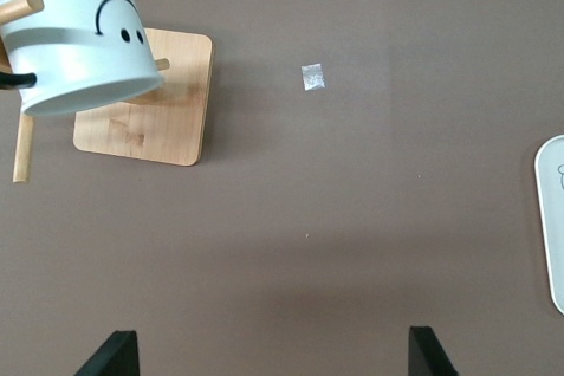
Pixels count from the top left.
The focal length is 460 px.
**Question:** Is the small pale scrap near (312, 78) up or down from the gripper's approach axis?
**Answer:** Up.

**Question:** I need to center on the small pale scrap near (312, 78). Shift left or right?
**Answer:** Right.

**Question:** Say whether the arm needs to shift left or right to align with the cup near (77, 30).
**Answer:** Left.

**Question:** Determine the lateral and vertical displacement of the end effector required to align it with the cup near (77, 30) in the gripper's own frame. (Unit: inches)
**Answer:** 5.1 inches left and 5.3 inches up.

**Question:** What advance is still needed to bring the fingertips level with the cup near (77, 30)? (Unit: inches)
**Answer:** 5.1 inches.

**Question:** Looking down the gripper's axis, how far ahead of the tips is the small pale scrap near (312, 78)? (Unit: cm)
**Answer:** 39.9 centimeters.

